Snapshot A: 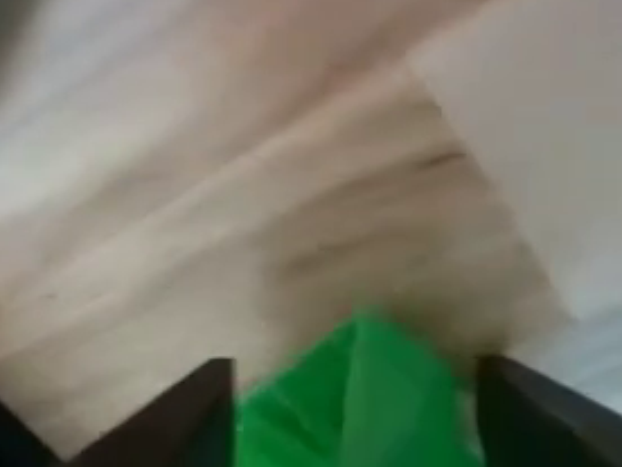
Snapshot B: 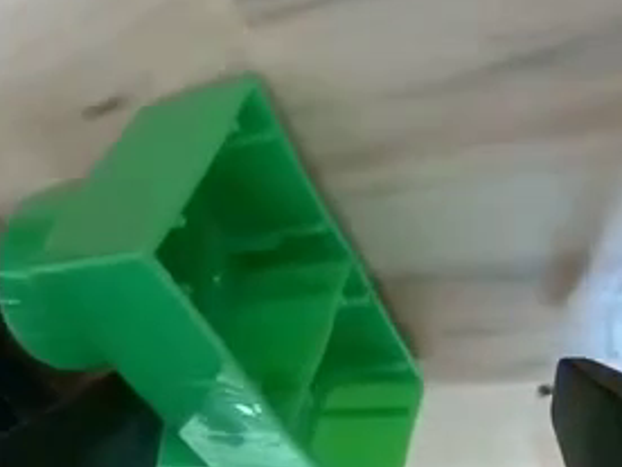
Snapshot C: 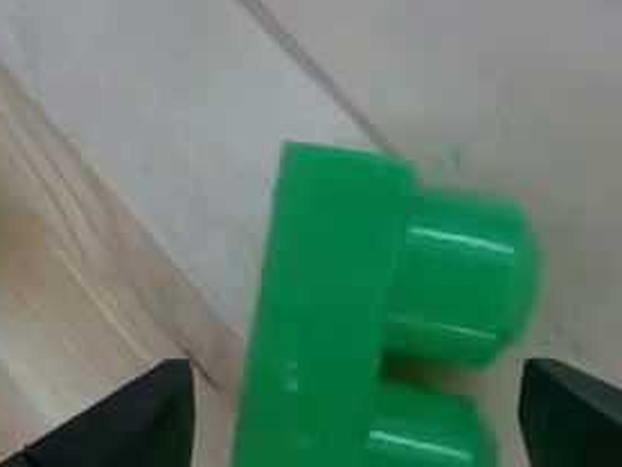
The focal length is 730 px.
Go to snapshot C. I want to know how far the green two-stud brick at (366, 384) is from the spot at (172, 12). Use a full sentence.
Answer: Measured in 3D, the distance from the green two-stud brick at (366, 384) to the spot at (172, 12) is 8.4 cm.
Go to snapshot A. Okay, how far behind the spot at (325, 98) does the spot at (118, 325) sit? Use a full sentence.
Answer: Subtracting the depth of the spot at (325, 98) from that of the spot at (118, 325) gives 3.1 cm.
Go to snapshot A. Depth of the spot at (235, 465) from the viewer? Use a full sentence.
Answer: The spot at (235, 465) sits 9.9 cm from the camera.
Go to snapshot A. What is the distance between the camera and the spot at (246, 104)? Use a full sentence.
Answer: Measured from the camera, the spot at (246, 104) is 9.4 cm away.
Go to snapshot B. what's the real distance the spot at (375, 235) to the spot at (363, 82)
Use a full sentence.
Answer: The distance from the spot at (375, 235) to the spot at (363, 82) is 2.6 cm.
